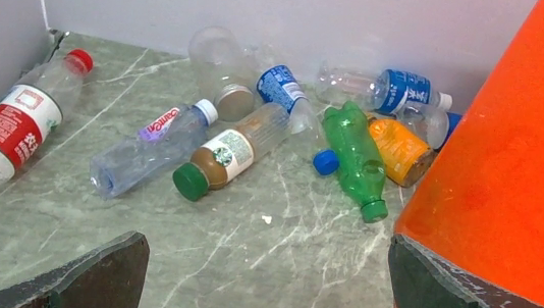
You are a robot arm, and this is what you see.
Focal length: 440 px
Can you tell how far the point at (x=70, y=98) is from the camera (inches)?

Its depth is about 21.8 inches.

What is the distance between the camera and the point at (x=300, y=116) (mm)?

Close to 581 millimetres.

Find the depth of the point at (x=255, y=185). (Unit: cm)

Close to 55.4 centimetres.

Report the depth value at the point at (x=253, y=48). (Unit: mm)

Around 680 millimetres.

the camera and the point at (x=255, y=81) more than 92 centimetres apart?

No.

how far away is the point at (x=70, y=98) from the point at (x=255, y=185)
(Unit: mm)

About 251 millimetres.

